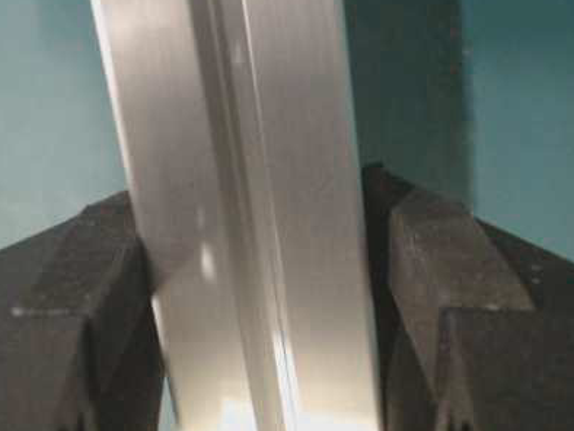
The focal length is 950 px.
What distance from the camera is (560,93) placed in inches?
7.33

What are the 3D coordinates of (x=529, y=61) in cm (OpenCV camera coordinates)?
(4.6, -2.9, 18.2)

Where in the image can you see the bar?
(241, 184)

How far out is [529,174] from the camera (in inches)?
7.61

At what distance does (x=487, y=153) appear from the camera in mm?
189

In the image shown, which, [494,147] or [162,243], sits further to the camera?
[494,147]

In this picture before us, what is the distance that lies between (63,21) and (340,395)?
92 mm

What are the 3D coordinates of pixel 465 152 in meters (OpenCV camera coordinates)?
(0.035, -0.013, 0.188)

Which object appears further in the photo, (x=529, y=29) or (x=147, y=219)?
(x=529, y=29)

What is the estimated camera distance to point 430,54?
17.9 centimetres

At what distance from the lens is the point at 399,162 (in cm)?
18.8

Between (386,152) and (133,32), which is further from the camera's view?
(386,152)

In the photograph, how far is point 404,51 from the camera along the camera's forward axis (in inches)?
7.03

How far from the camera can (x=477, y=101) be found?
7.25 inches

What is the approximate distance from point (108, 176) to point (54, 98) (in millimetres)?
19

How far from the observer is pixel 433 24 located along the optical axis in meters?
0.177

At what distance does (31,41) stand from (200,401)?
0.086m
